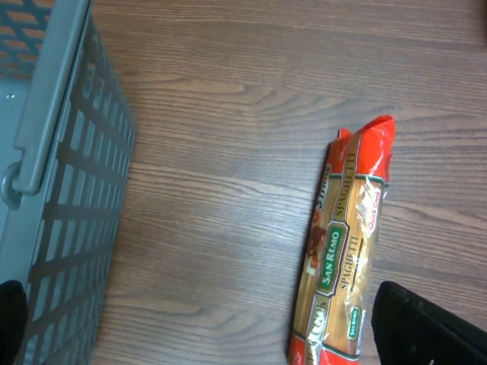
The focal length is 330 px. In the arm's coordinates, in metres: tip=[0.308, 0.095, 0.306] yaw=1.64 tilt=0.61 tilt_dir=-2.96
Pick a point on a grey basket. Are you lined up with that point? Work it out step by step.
Grey basket: pixel (2, 130)
Where the gripper would land if lowered straight down: (212, 249)
Error right in the image: about -0.285 m
Error up in the image: about 0.154 m
Image right, in the arm's axes = (cos(yaw), sin(yaw)) = (cos(1.64), sin(1.64)) = (-0.069, 0.998)
Image up, in the arm's axes = (-sin(yaw), cos(yaw)) = (-0.998, -0.069)
Move = error right * image right + error up * image up = -0.285 * (-0.069, 0.998) + 0.154 * (-0.998, -0.069) = (-0.134, -0.295) m
Goal = tip + move = (0.308, 0.095) + (-0.134, -0.295) = (0.174, -0.200) m
Distance to move = sqrt((-0.134)^2 + (-0.295)^2) = 0.324 m
Lined up (within 0.02 m)? 0.324 >= 0.02, so no
